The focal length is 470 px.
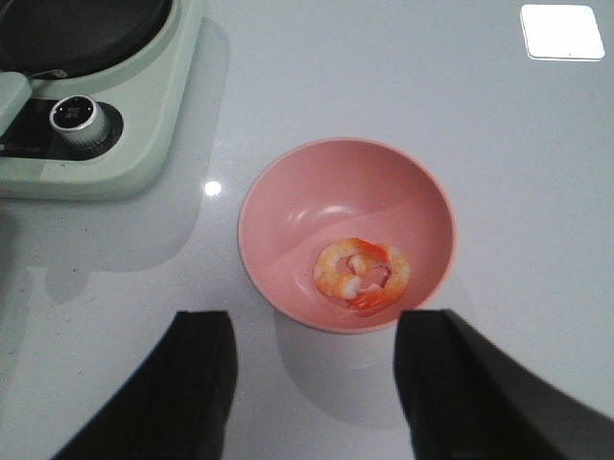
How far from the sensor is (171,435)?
2.94 inches

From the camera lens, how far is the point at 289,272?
1.074ft

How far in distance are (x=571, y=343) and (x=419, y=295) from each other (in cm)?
11.6

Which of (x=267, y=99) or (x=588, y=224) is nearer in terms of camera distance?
(x=588, y=224)

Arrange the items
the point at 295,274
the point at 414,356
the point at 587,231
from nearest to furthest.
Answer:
1. the point at 414,356
2. the point at 295,274
3. the point at 587,231

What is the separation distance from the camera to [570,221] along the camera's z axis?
13.99 inches

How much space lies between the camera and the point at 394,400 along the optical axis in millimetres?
300

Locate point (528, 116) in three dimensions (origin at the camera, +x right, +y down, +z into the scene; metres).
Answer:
(0.189, -0.087, 0.402)

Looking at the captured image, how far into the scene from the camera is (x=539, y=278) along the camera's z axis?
33.6 cm

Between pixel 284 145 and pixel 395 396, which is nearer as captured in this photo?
pixel 395 396

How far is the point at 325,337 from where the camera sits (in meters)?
0.320

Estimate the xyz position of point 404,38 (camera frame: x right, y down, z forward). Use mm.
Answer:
(95, -171, 450)

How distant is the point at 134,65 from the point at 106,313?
0.184 m

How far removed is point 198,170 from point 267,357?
163mm

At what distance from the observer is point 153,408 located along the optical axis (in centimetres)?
8.0

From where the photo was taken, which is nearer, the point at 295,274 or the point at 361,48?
the point at 295,274

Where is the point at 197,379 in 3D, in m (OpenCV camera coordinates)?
(-0.020, 0.029, 0.087)

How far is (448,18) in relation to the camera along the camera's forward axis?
18.12 inches

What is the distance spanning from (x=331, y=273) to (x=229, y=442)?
12.3cm

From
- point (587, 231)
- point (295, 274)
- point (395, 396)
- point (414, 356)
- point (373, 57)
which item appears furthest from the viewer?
point (373, 57)

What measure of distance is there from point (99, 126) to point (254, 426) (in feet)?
0.724

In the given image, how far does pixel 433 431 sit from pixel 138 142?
0.962ft

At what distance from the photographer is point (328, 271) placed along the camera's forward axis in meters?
0.327
